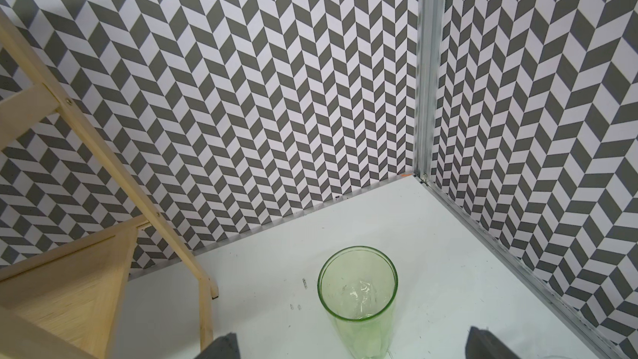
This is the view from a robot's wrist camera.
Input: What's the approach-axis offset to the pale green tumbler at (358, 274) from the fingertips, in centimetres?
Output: 17.7 centimetres
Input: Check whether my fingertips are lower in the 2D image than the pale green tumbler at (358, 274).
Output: Yes
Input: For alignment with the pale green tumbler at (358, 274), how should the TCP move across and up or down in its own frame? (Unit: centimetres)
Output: Right by 2.5 centimetres; down by 12.8 centimetres
